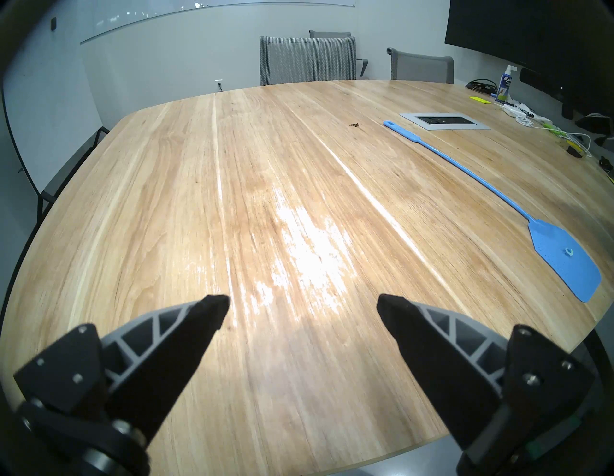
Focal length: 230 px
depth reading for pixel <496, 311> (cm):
19.3
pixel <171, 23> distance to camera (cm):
164.1
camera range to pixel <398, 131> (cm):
49.0
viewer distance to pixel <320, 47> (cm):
95.7
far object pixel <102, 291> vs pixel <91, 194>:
pixel <91, 194>
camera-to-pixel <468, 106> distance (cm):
72.9
